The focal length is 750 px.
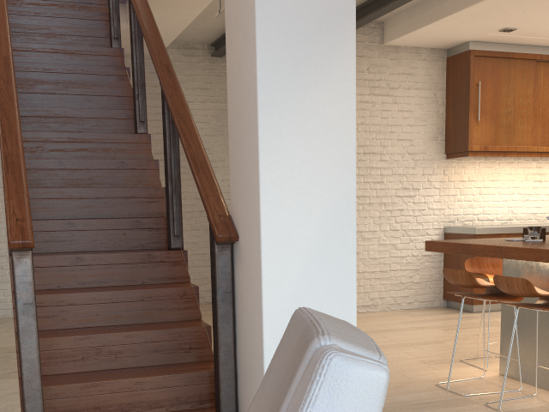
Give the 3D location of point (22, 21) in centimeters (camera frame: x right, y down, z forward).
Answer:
(-207, -148, 657)

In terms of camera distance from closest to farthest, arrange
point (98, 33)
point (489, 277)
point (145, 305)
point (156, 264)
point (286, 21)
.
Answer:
point (286, 21) < point (145, 305) < point (156, 264) < point (489, 277) < point (98, 33)

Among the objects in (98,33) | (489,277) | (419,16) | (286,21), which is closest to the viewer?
(286,21)

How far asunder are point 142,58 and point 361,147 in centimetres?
334

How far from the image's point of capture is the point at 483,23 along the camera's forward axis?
7.29 metres

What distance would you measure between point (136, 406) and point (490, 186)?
6.05m

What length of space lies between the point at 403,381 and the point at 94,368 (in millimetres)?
2108

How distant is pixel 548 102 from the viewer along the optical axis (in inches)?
331

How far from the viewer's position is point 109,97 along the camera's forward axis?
19.0ft

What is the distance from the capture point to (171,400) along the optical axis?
3.65 m

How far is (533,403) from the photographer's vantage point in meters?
4.22

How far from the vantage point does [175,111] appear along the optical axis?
4256 millimetres

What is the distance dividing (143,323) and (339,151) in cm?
156

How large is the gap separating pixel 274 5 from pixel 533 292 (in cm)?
201

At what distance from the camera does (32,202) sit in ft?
15.3

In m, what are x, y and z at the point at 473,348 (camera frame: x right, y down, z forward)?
(1.62, 1.15, 5.96)

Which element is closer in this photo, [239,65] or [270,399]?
[270,399]

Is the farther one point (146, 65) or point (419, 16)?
point (419, 16)

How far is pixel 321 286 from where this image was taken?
327 centimetres

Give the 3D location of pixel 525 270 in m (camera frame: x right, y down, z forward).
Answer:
(1.61, 0.41, 4.76)

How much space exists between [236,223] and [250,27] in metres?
0.85

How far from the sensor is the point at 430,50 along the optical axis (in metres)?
8.36

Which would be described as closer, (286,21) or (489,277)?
(286,21)
